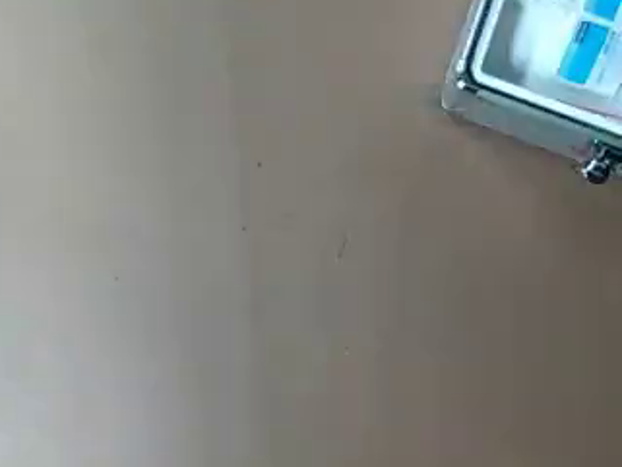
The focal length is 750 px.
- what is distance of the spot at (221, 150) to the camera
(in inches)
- 25.8 inches.
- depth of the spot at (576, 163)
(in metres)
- 0.633 metres.
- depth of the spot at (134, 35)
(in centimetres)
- 66.0 centimetres.
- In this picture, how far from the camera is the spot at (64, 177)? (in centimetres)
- 66.4 centimetres.
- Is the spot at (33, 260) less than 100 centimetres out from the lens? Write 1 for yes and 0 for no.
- 1
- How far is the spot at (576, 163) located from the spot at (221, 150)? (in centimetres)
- 30.3 centimetres.
